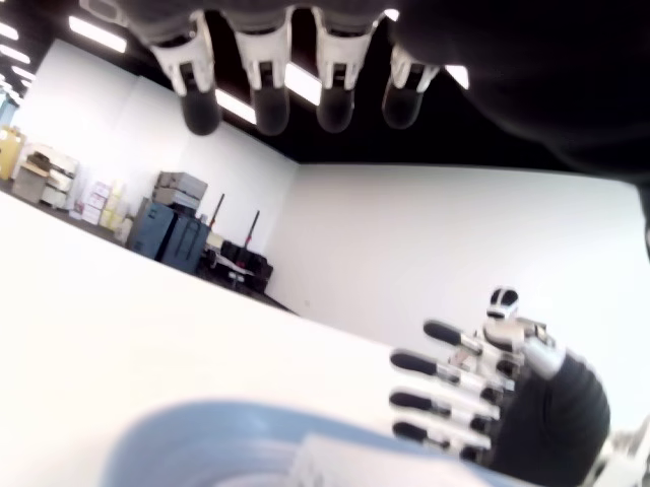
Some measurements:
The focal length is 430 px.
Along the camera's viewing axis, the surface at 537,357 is 18.3 centimetres out.
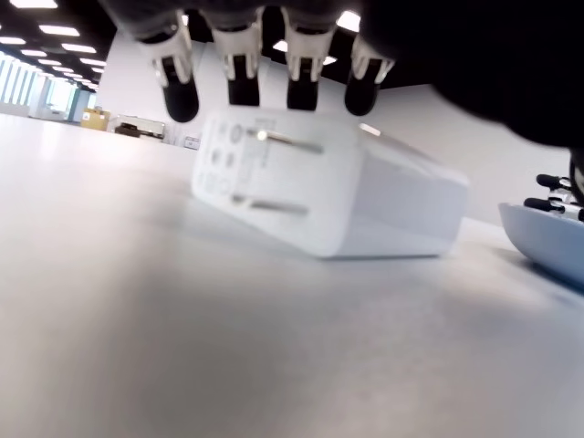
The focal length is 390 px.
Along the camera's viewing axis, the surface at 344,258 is 9.5 centimetres out.
